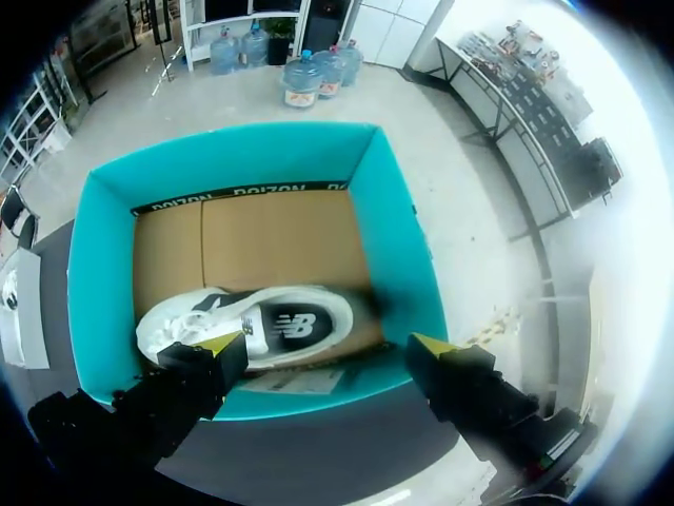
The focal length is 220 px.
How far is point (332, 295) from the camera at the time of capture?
22.0 centimetres

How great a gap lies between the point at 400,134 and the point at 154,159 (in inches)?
72.00

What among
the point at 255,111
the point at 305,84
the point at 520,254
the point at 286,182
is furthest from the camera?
the point at 520,254

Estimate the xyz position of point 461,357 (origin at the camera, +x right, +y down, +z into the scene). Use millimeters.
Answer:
(50, 39, 67)

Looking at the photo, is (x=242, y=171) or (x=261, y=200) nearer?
(x=242, y=171)

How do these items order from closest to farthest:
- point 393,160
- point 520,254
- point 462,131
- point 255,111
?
point 393,160
point 255,111
point 520,254
point 462,131

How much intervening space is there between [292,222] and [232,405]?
0.883 feet

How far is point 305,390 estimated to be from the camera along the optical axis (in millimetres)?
184

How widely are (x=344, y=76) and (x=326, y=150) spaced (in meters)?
1.86

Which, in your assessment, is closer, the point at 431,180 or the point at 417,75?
the point at 431,180

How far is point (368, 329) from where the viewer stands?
1.056 ft

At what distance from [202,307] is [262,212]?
0.585 feet

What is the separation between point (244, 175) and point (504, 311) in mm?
1965

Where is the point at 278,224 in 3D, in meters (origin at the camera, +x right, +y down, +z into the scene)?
(-0.081, -0.049, 0.340)

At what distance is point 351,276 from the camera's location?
0.34 meters

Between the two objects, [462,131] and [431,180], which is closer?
[431,180]

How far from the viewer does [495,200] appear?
1.65 m

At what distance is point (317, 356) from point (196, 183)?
30.7 centimetres

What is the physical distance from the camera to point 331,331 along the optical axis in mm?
255

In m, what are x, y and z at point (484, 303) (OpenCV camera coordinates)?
(1.147, 0.353, 1.331)

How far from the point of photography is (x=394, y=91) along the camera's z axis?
179.1cm

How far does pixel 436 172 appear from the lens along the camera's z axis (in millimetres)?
1545

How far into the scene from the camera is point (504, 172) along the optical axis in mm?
1850
